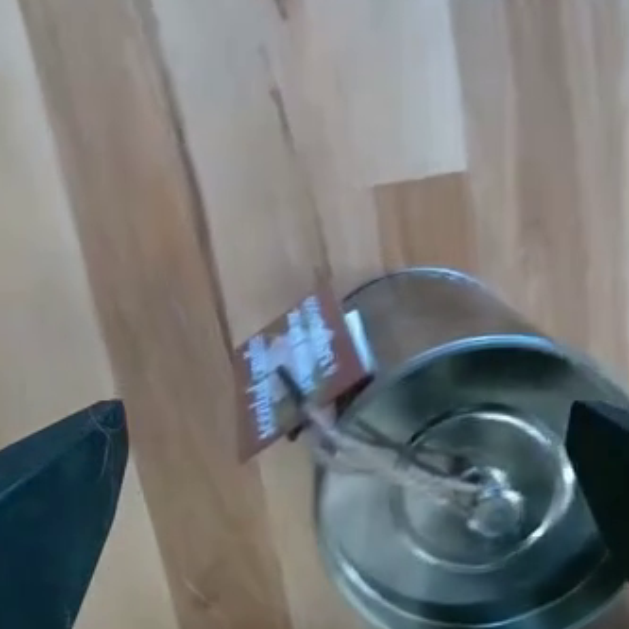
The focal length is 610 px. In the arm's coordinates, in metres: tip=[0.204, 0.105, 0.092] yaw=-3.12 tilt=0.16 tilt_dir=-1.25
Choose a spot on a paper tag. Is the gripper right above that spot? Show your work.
Paper tag: pixel (303, 369)
Where the gripper would land: (358, 394)
Gap right in the picture ≈ -0.012 m
Gap up in the picture ≈ 0.000 m
Picture right, in the arm's axes = (cos(yaw), sin(yaw)) = (cos(-3.12), sin(-3.12)) = (-1.000, -0.022)
Picture up, in the arm's axes = (-sin(yaw), cos(yaw)) = (0.022, -1.000)
Move = gap right × picture right + gap up × picture up = -0.012 × (-1.000, -0.022) + 0.000 × (0.022, -1.000) = (0.012, 0.000) m
Goal = tip + move = (0.204, 0.105) + (0.012, 0.000) = (0.216, 0.105) m
Length of the move = √(0.012² + 0.000²) = 0.012 m
Lined up (within 0.02 m)? 0.012 < 0.02, so yes
